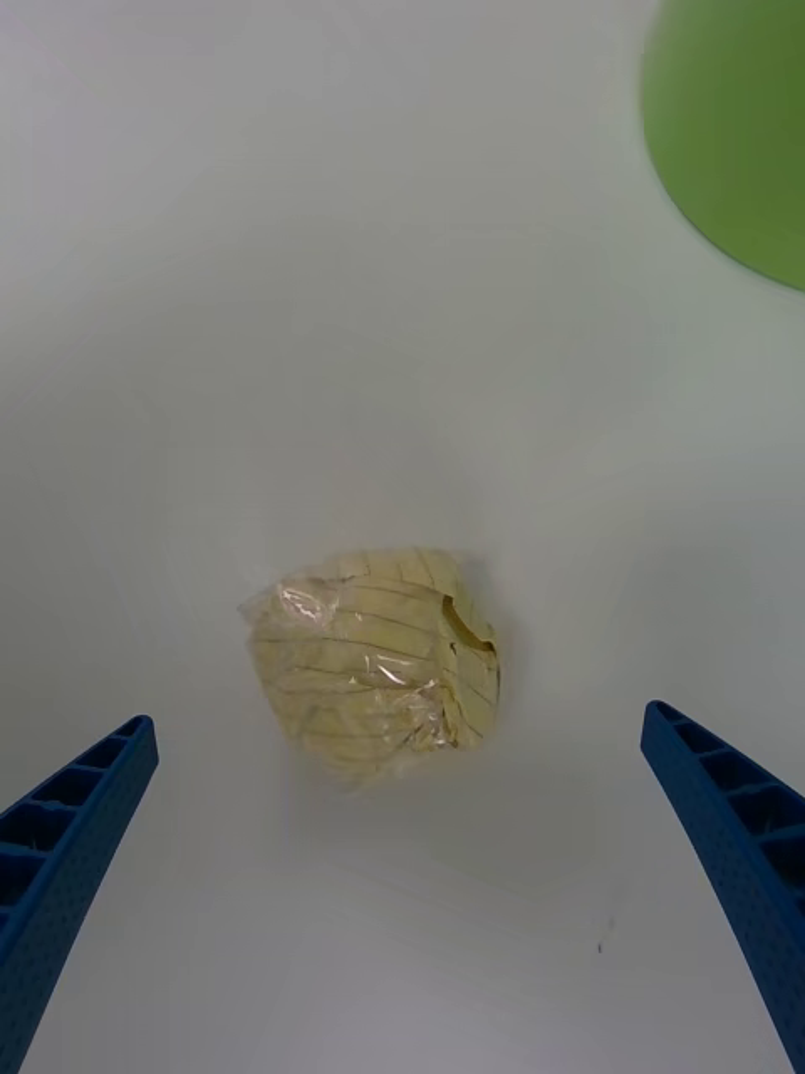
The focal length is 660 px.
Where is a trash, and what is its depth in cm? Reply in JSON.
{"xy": [374, 667], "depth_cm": 15.8}
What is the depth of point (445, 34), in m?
0.240
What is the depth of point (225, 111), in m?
0.239
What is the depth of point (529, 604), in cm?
21.7
